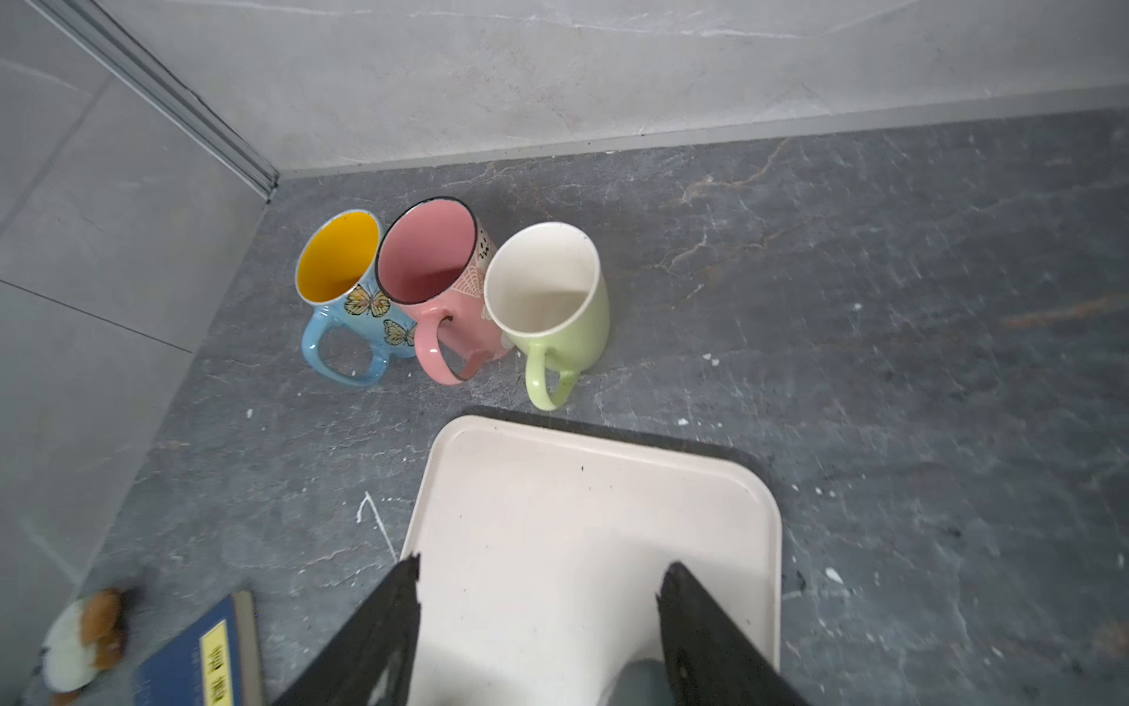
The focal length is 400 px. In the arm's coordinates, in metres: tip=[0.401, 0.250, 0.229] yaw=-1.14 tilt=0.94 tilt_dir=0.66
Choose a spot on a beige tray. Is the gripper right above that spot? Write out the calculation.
Beige tray: pixel (554, 520)
Where the gripper would land: (635, 563)
Error right in the image ≈ -0.059 m
Error up in the image ≈ 0.026 m
Image right, in the arm's axes = (cos(yaw), sin(yaw)) = (cos(-1.14), sin(-1.14)) = (0.418, -0.909)
Image up, in the arm's axes = (-sin(yaw), cos(yaw)) = (0.909, 0.418)
Move = error right × image right + error up × image up = -0.059 × (0.418, -0.909) + 0.026 × (0.909, 0.418) = (-0.001, 0.064) m
Target = tip + move = (0.401, 0.250) + (-0.001, 0.064) = (0.400, 0.314) m
Length of the move = √((-0.001)² + 0.064²) = 0.064 m
Lined up (within 0.02 m)? 0.064 ≥ 0.02, so no
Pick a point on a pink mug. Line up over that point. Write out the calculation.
Pink mug: pixel (437, 248)
Where the gripper would land: (635, 563)
Error right in the image ≈ -0.135 m
Error up in the image ≈ 0.221 m
Image right, in the arm's axes = (cos(yaw), sin(yaw)) = (cos(-1.14), sin(-1.14)) = (0.418, -0.909)
Image up, in the arm's axes = (-sin(yaw), cos(yaw)) = (0.909, 0.418)
Move = error right × image right + error up × image up = -0.135 × (0.418, -0.909) + 0.221 × (0.909, 0.418) = (0.144, 0.215) m
Target = tip + move = (0.401, 0.250) + (0.144, 0.215) = (0.545, 0.465) m
Length of the move = √(0.144² + 0.215²) = 0.259 m
Lined up to begin with (within 0.02 m)? 0.259 ≥ 0.02, so no
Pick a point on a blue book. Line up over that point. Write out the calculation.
Blue book: pixel (206, 670)
Where the gripper would land: (635, 563)
Error right in the image ≈ -0.369 m
Error up in the image ≈ -0.082 m
Image right, in the arm's axes = (cos(yaw), sin(yaw)) = (cos(-1.14), sin(-1.14)) = (0.418, -0.909)
Image up, in the arm's axes = (-sin(yaw), cos(yaw)) = (0.909, 0.418)
Move = error right × image right + error up × image up = -0.369 × (0.418, -0.909) + (-0.082) × (0.909, 0.418) = (-0.229, 0.301) m
Target = tip + move = (0.401, 0.250) + (-0.229, 0.301) = (0.172, 0.551) m
Length of the move = √((-0.229)² + 0.301²) = 0.378 m
Lined up to begin with (within 0.02 m)? 0.378 ≥ 0.02, so no
